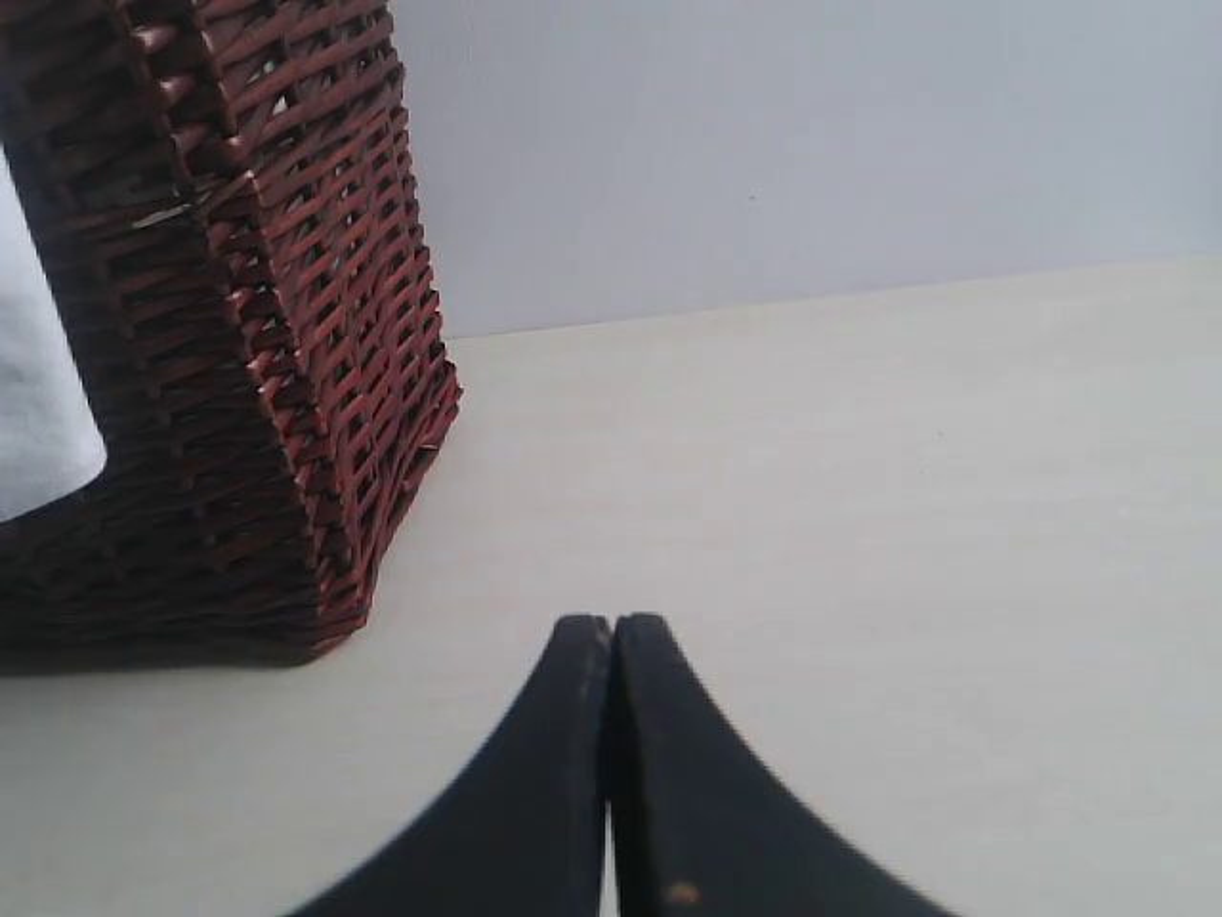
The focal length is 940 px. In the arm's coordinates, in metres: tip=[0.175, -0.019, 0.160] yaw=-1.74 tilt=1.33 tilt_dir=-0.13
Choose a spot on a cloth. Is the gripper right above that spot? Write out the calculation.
Cloth: at (52, 453)
Where the gripper would land: below the image
Error right in the image ~ -0.162 m
Error up in the image ~ 0.138 m
Image right, in the arm's axes = (cos(yaw), sin(yaw)) = (cos(-1.74), sin(-1.74)) = (-0.168, -0.986)
Image up, in the arm's axes = (-sin(yaw), cos(yaw)) = (0.986, -0.168)
Move = error right * image right + error up * image up = -0.162 * (-0.168, -0.986) + 0.138 * (0.986, -0.168) = (0.163, 0.137) m
New position = tip + move = (0.175, -0.019) + (0.163, 0.137) = (0.338, 0.118) m
Distance to move = sqrt(0.163**2 + 0.137**2) = 0.213 m
Lined up (within 0.02 m)? 0.213 >= 0.02, so no
